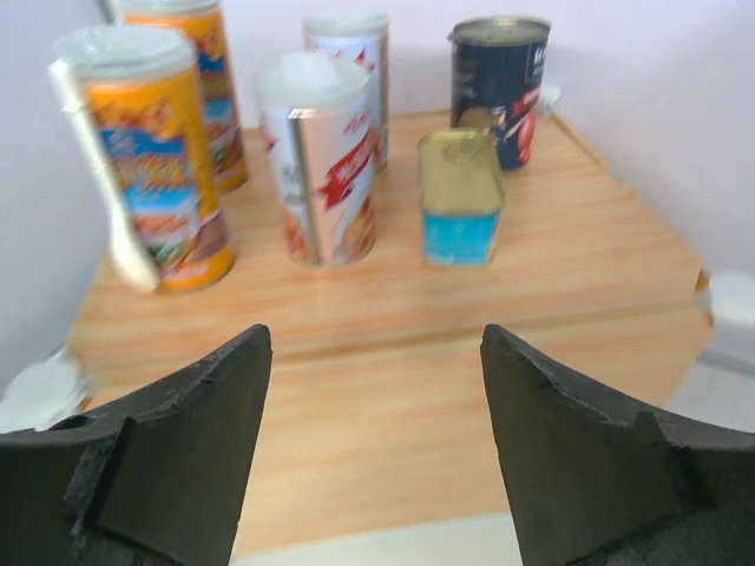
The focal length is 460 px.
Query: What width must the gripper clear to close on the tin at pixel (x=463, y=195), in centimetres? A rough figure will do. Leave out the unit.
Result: 5
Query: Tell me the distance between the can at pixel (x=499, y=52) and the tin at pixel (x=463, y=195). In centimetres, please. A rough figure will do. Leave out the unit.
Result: 13
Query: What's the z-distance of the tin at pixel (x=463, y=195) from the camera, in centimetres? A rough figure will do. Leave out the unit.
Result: 29
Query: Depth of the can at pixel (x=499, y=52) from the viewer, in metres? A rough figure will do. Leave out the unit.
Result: 0.34
